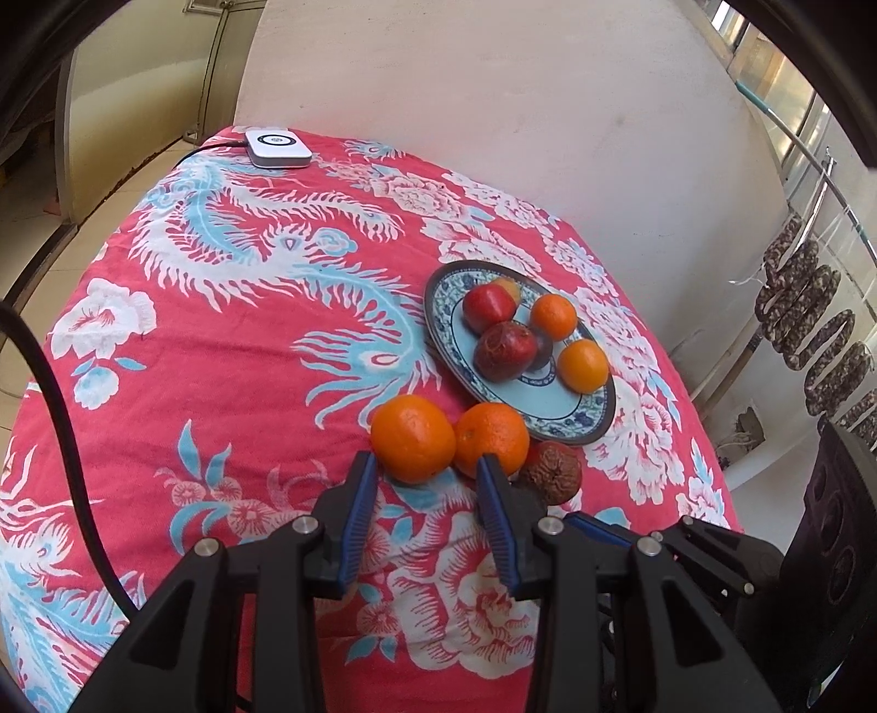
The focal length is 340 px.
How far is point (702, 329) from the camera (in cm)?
83.8
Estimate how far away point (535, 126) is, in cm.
36.5
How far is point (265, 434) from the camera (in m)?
0.12
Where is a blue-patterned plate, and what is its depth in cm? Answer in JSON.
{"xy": [555, 412], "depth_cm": 19.0}
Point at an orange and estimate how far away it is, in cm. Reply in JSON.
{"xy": [412, 434], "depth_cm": 11.7}
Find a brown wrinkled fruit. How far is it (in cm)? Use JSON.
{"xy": [552, 469], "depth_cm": 13.4}
